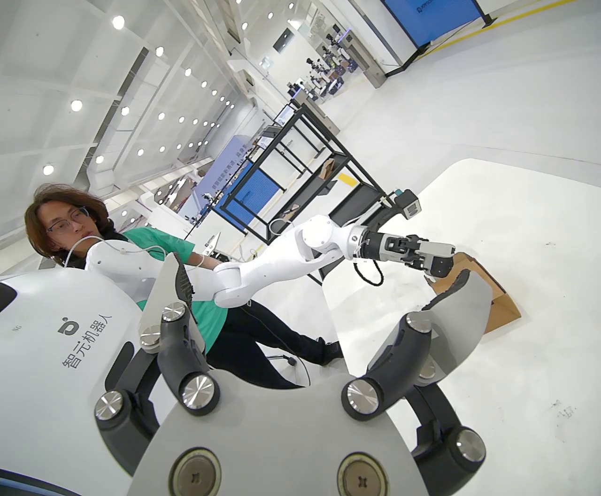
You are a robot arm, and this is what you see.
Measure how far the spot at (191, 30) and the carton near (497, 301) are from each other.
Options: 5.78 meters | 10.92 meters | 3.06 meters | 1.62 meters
5.78 meters
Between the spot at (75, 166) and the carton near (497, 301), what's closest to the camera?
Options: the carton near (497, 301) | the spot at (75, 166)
the carton near (497, 301)
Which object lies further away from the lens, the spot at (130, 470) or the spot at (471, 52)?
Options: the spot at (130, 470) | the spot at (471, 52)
the spot at (471, 52)
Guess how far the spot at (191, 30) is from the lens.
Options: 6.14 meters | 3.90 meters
3.90 meters
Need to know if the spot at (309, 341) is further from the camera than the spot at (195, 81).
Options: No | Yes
No
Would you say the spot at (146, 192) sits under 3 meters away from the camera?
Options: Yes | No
No
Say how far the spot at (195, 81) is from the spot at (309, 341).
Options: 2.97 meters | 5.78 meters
5.78 meters
